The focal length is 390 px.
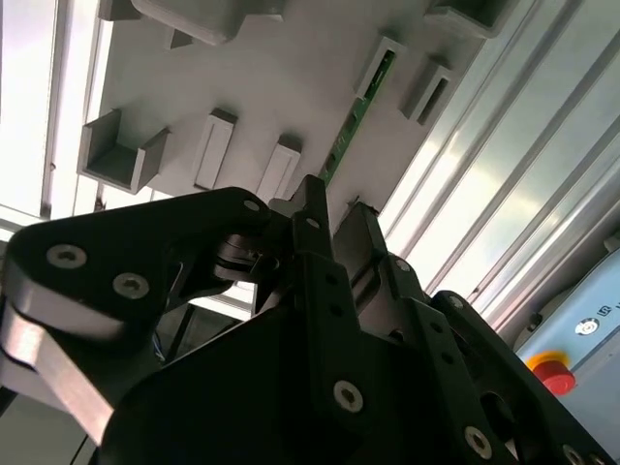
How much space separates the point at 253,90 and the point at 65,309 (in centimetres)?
20.7

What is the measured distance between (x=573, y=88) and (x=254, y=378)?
27.9 centimetres

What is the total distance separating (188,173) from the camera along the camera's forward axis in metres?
0.274

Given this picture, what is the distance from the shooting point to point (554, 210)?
290 millimetres

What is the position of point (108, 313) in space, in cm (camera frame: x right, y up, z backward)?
(-3.4, -1.4, -6.4)

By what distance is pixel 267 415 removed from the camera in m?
0.063

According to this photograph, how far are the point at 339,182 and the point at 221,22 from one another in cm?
17.8

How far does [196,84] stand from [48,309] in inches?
8.23

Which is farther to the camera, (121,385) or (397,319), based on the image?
(397,319)

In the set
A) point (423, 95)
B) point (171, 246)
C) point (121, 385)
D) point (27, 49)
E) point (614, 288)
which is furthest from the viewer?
point (614, 288)

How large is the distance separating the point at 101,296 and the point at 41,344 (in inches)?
0.59

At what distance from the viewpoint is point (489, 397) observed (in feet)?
0.316

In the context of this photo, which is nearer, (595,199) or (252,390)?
(252,390)

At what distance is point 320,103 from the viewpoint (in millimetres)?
247

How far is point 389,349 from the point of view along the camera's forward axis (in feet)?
0.293

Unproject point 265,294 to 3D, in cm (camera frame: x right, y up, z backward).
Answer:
(-1.2, -1.9, -11.1)

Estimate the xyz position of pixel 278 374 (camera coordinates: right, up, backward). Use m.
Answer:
(-0.006, -0.027, -0.071)

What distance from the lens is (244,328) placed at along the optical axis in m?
0.078

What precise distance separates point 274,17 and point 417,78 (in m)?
0.094

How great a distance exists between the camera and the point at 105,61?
0.245 metres

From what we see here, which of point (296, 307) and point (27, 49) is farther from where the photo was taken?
point (27, 49)

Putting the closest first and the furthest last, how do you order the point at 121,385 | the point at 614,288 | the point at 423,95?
the point at 121,385 < the point at 423,95 < the point at 614,288

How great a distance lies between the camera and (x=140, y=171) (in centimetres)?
23.5
